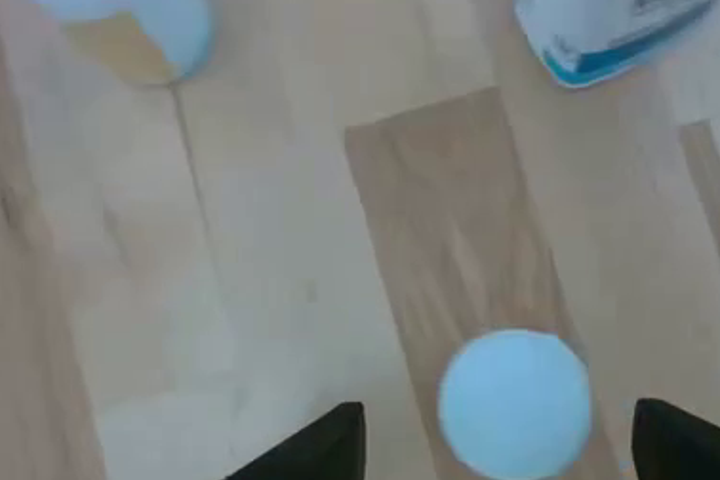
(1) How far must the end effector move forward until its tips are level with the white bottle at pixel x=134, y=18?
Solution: 2.5 in ahead.
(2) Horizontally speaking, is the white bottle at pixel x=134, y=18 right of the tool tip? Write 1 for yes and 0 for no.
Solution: 0
